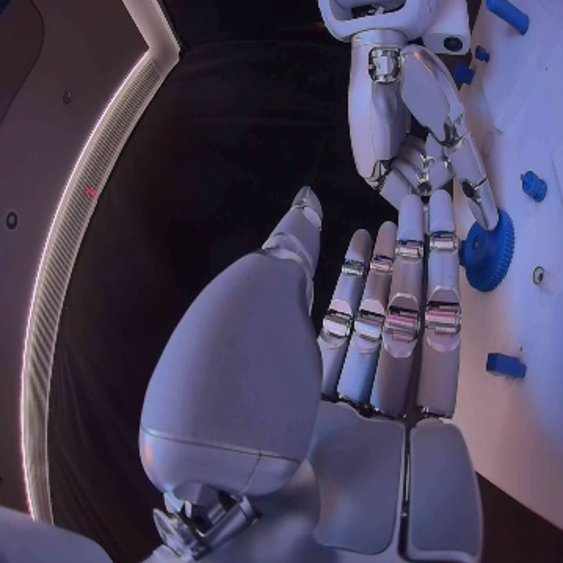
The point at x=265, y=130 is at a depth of 0.786 m.
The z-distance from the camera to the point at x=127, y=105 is 1.029 m.
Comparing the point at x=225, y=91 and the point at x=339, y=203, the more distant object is the point at x=225, y=91.
